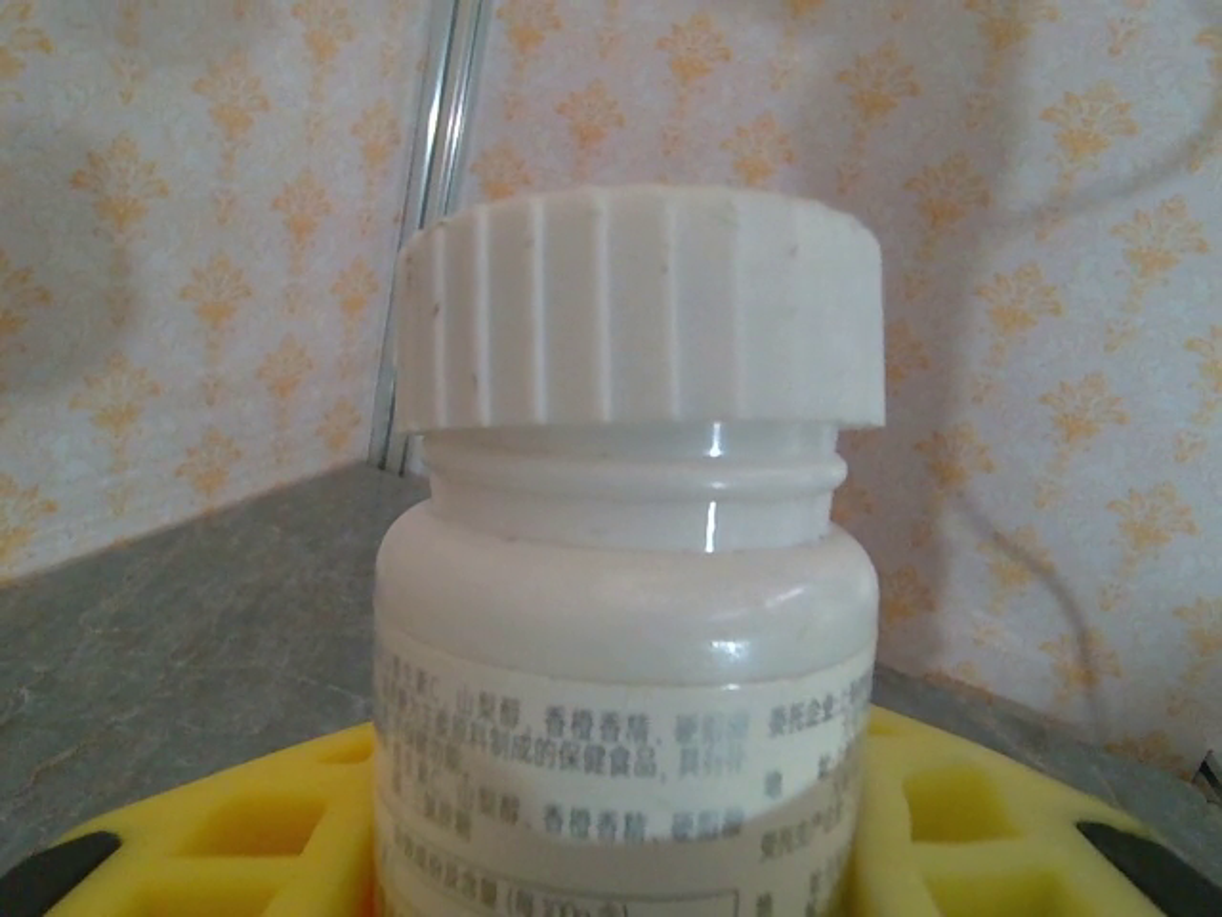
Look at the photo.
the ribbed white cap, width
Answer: 15 mm.
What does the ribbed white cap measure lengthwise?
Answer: 36 mm.
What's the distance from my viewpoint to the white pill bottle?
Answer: 48 mm.
